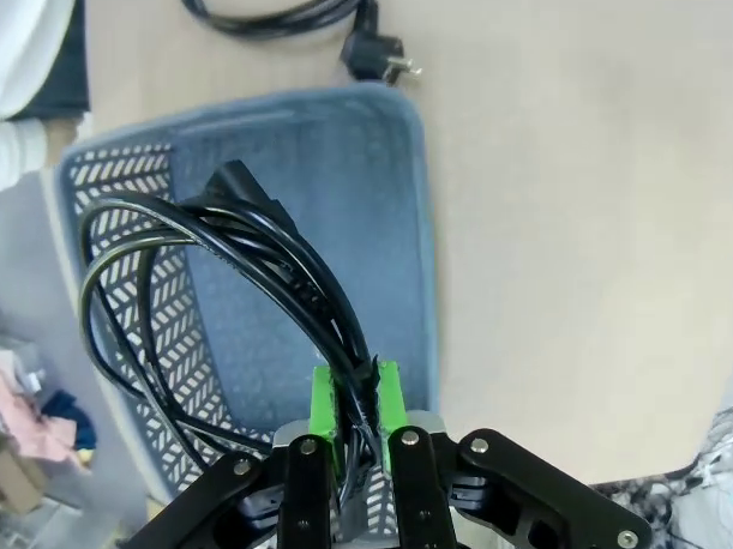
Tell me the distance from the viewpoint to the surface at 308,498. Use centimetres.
The depth is 8.3 cm.
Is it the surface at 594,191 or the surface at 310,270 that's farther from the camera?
The surface at 594,191 is the more distant one.
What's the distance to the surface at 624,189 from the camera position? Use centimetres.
28.5 cm from the camera.
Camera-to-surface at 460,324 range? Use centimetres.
It's 34.5 cm away.
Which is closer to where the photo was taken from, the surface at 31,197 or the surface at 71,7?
The surface at 71,7 is closest.
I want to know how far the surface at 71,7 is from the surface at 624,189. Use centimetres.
Straight line: 51.7 cm.
